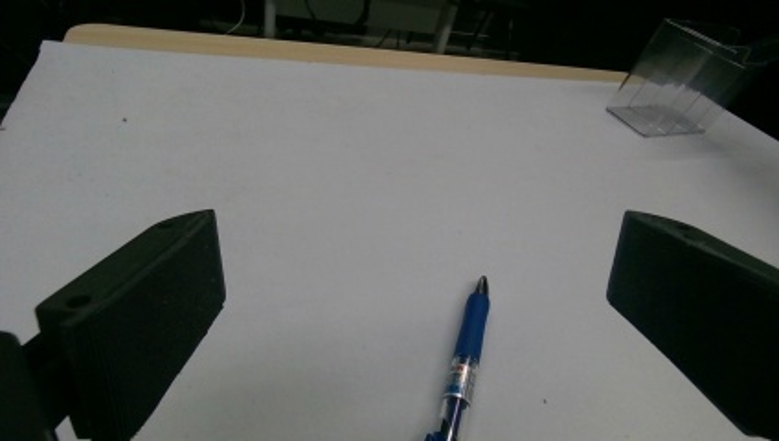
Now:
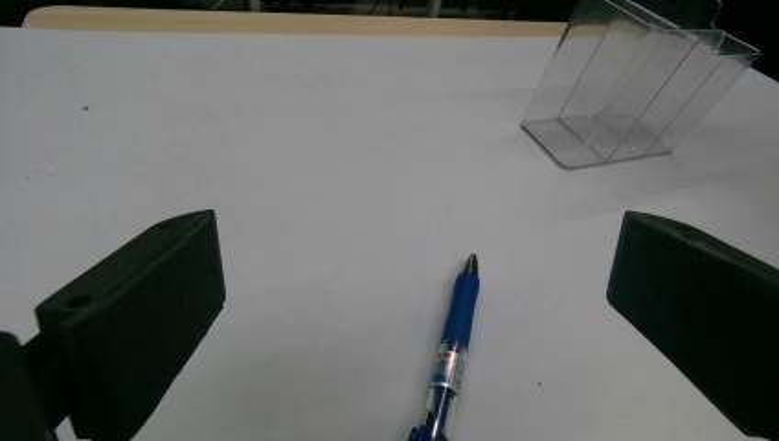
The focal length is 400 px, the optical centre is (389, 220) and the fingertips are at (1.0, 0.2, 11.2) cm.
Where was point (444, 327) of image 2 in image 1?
[457, 342]
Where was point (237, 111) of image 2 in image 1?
[264, 130]
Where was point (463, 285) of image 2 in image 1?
[474, 305]
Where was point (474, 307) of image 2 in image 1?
[485, 325]
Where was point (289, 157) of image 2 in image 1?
[310, 175]
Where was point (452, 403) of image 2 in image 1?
[465, 413]
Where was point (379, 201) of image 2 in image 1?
[394, 221]
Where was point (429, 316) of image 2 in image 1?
[441, 331]
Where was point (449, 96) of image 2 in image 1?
[459, 128]
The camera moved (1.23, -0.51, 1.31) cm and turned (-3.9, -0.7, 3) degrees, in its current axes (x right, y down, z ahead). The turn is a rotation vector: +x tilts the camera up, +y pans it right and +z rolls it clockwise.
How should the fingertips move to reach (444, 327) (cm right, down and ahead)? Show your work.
Same point in image 1: (457, 342)
Lens distortion: small
Without the rotation = (457, 342) rotated by (3.9, 0.7, -3) degrees = (466, 309)
Shift in x = 466 - 444 = 22 px
Pixels from centre = 466 - 389 = 77 px
Depth = (focal length * move right - pixels from centre * move ahead) / shift = (400 * 1.23 - 77 * 1.31) / 22 = (492 - 100.87) / 22 = 391.13 / 22 = 17.8 cm
Right of the camera = (x - centre x) * depth / focal length = (444 - 389) * 17.8 / 400 = 2.4 cm
Down from the camera = (y - centre y) * depth / focal length = (327 - 220) * 17.8 / 400 = 4.8 cm
From the fingertips = (right, down, depth) - fingertips = (2.4, 4.8, 17.8) - (1.0, 0.2, 11.2) = (1.4, 4.6, 6.6) cm
Between the fingers? no
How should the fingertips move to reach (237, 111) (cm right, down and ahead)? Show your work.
Same point in image 1: (264, 130)
Lens distortion: small
Without the rotation = (264, 130) rotated by (3.9, 0.7, -3) degrees = (262, 108)
Shift in x = 262 - 237 = 25 px
Pixels from centre = 262 - 389 = -127 px
Depth = (focal length * move right - pixels from centre * move ahead) / shift = (400 * 1.23 - (-127) * 1.31) / 25 = (492 - (-166.37)) / 25 = 658.37 / 25 = 26.3 cm
Right of the camera = (x - centre x) * depth / focal length = (237 - 389) * 26.3 / 400 = -10.0 cm
Down from the camera = (y - centre y) * depth / focal length = (111 - 220) * 26.3 / 400 = -7.2 cm
From the fingertips = (right, down, depth) - fingertips = (-10.0, -7.2, 26.3) - (1.0, 0.2, 11.2) = (-11.0, -7.4, 15.1) cm
Between the fingers? no
